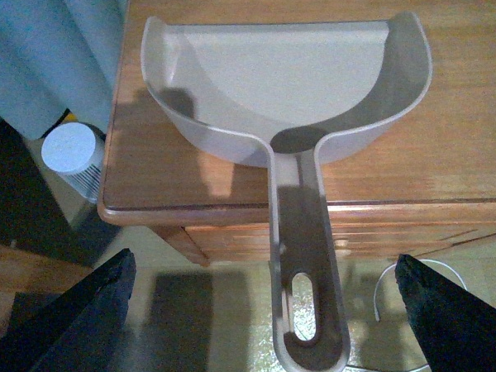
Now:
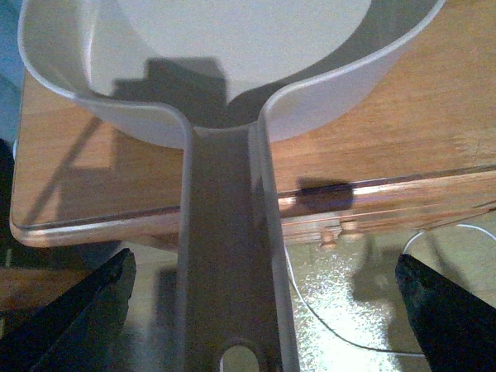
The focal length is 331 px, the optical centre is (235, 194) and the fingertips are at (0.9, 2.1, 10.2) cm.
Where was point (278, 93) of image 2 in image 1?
[325, 137]
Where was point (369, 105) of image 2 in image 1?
[371, 149]
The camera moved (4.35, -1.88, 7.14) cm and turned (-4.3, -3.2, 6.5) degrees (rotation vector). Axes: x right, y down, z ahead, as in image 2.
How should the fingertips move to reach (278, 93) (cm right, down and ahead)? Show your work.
Match in image 1: (325, 137)
Lens distortion: small
With the camera's turn undone = (325, 137) rotated by (4.3, 3.2, -6.5) degrees = (338, 99)
Disparity in x = 338 - 278 = 60 px
Pixels from centre = 338 - 235 = 103 px
Depth = (focal length * move right - pixels from centre * move ahead) / disparity = (331 * 4.35 - 103 * 7.14) / 60 = (1439.85 - 735.42) / 60 = 704.43 / 60 = 11.7 cm
Right of the camera = (x - centre x) * depth / focal length = (278 - 235) * 11.7 / 331 = 1.5 cm
Down from the camera = (y - centre y) * depth / focal length = (93 - 194) * 11.7 / 331 = -3.6 cm
From the fingertips = (right, down, depth) - fingertips = (1.5, -3.6, 11.7) - (0.9, 2.1, 10.2) = (0.6, -5.7, 1.5) cm
Between the fingers? no
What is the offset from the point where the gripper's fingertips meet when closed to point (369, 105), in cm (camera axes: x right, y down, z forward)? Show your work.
Match in image 1: (371, 149)
Lens distortion: small
With the camera's turn undone = (371, 149) rotated by (4.3, 3.2, -6.5) degrees = (388, 105)
Disparity in x = 388 - 369 = 19 px
Pixels from centre = 388 - 235 = 153 px
Depth = (focal length * move right - pixels from centre * move ahead) / disparity = (331 * 4.35 - 153 * 7.14) / 19 = (1439.85 - 1092.42) / 19 = 347.43 / 19 = 18.3 cm
Right of the camera = (x - centre x) * depth / focal length = (369 - 235) * 18.3 / 331 = 7.4 cm
Down from the camera = (y - centre y) * depth / focal length = (105 - 194) * 18.3 / 331 = -4.9 cm
From the fingertips = (right, down, depth) - fingertips = (7.4, -4.9, 18.3) - (0.9, 2.1, 10.2) = (6.5, -7.0, 8.1) cm
Between the fingers? no
